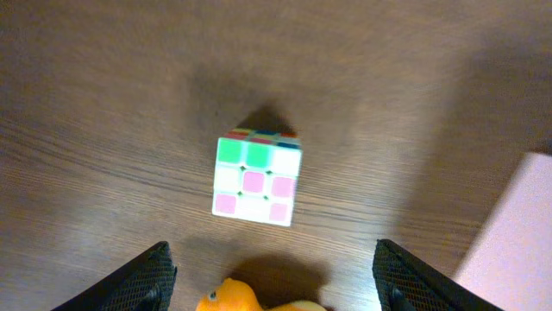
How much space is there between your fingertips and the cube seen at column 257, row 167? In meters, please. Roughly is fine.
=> 0.10 m in a straight line.
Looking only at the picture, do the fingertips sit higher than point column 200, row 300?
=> Yes.
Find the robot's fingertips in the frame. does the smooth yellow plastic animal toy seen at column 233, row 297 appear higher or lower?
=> In the frame, the smooth yellow plastic animal toy seen at column 233, row 297 appears lower than the robot's fingertips.
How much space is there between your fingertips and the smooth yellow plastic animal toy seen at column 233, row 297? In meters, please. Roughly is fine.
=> 0.17 m in a straight line.
